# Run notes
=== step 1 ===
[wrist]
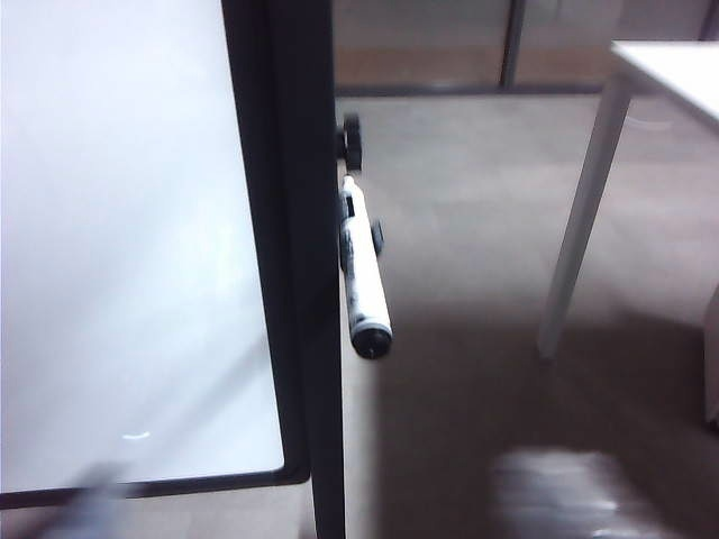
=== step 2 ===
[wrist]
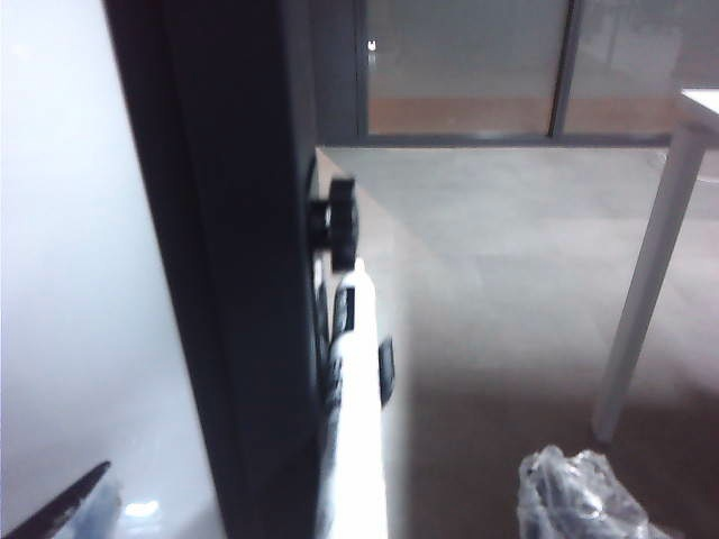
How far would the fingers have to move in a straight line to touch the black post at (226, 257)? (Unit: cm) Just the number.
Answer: 4.6
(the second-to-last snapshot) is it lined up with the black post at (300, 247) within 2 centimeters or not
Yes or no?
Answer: no
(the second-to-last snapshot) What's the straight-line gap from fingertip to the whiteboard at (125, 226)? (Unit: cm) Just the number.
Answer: 17.4
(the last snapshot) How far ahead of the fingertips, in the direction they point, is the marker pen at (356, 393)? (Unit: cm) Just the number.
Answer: 3.4
